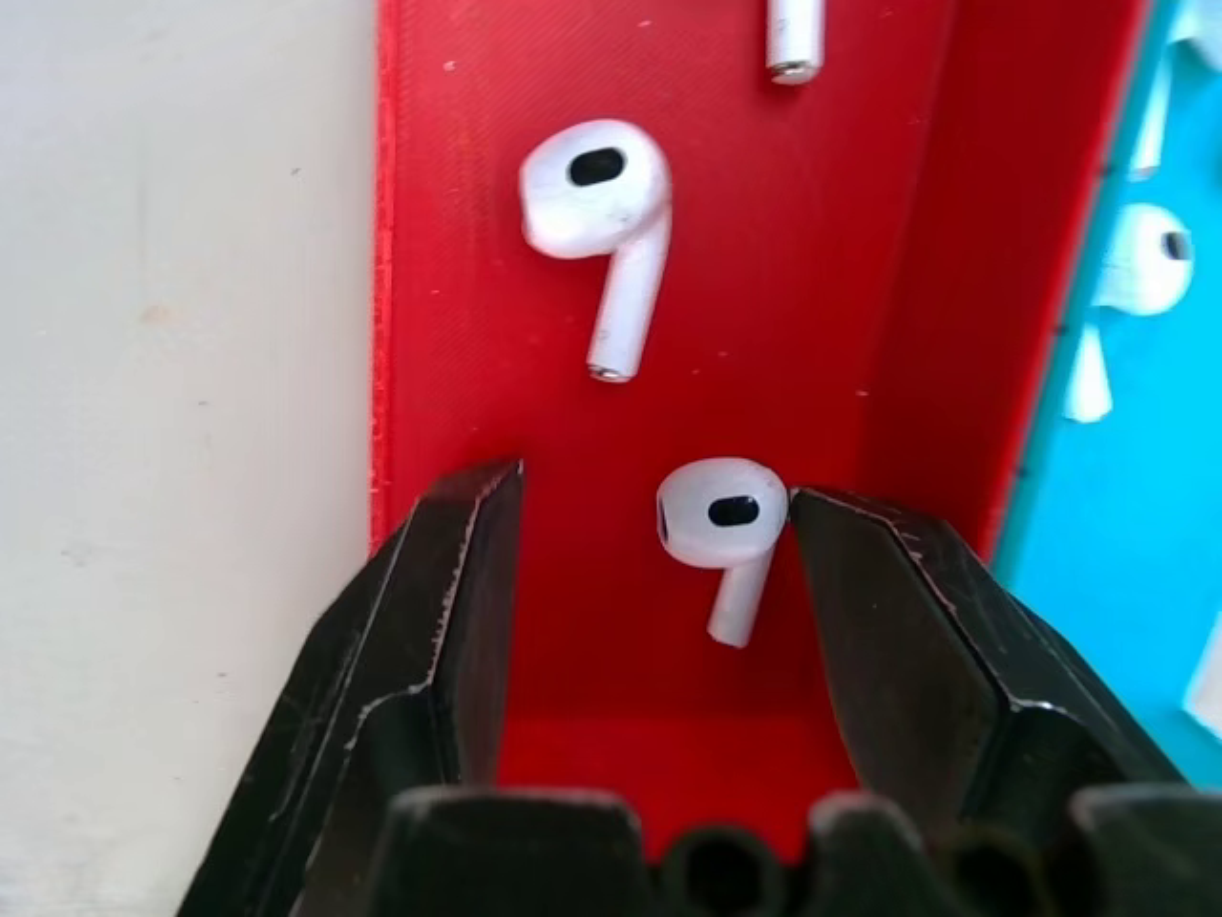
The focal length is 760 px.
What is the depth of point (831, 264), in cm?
10.1
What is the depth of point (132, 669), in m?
0.109
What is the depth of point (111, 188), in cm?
9.0
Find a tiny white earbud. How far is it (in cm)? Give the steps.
Position in the image: (1148, 266)
Edge pixels: (1136, 315), (1163, 209)
Size in the image = √((1163 - 1136)² + (315 - 209)²) = 109 px
True size ≈ 1.4 cm
Distance = focal length · true size / size in the image = 760 · 1.4 / 109 = 9.8 cm
